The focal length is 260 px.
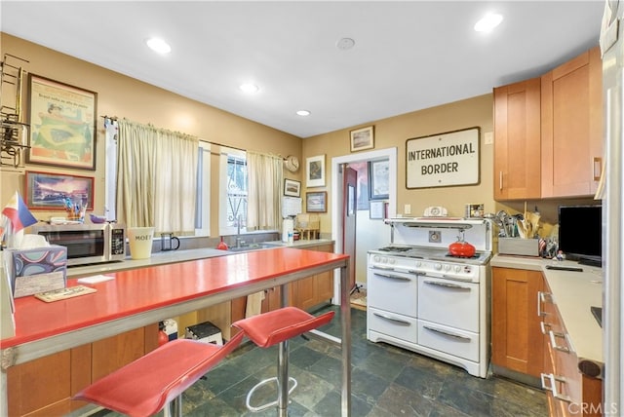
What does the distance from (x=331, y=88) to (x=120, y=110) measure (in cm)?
190

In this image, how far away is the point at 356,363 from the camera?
7.32 ft

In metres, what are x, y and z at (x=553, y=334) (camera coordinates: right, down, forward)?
(1.00, 0.53, 1.07)

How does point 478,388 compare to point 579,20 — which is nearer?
point 579,20

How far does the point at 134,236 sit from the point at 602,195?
2.58 metres

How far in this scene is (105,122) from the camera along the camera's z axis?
215 centimetres

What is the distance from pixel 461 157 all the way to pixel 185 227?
9.85 feet

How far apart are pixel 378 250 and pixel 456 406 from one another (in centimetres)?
135

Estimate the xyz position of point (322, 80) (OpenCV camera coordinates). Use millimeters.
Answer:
(94, -1181, 2365)

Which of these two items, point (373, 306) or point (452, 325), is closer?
point (452, 325)

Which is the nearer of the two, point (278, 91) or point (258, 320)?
point (258, 320)

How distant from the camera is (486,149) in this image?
2.61 meters

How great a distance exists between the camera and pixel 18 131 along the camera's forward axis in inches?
65.0

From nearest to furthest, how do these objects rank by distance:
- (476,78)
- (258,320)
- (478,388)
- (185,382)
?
(185,382), (258,320), (478,388), (476,78)

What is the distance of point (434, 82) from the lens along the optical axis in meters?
2.38

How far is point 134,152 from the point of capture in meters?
2.28

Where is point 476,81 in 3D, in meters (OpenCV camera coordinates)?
(1.51, -1.17, 2.35)

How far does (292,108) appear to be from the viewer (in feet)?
9.78

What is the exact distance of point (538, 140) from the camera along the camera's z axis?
2105mm

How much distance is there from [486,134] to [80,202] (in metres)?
3.69

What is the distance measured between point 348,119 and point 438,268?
82.9 inches

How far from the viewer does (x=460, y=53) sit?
6.33 ft

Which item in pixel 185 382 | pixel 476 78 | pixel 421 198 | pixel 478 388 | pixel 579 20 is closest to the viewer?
pixel 185 382
